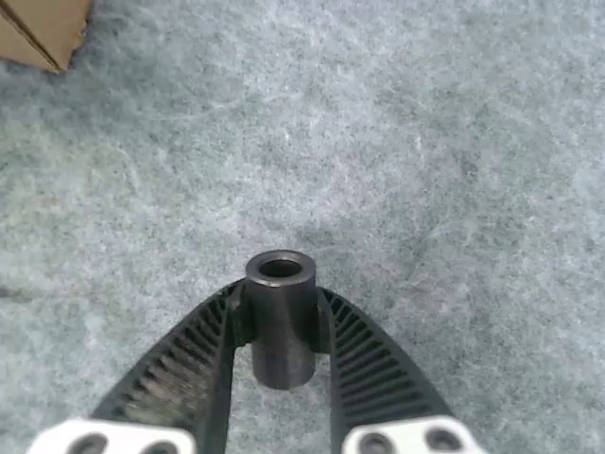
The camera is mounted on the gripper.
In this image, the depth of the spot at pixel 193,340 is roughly 4in.
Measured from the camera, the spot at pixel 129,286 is 6in away.
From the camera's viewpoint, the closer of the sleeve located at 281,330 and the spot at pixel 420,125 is the sleeve located at 281,330.
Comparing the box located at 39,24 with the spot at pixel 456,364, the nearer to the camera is the box located at 39,24.
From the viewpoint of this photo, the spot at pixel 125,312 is 5in away.
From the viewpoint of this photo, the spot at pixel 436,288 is 6in away.
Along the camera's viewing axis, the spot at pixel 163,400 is 3in out.
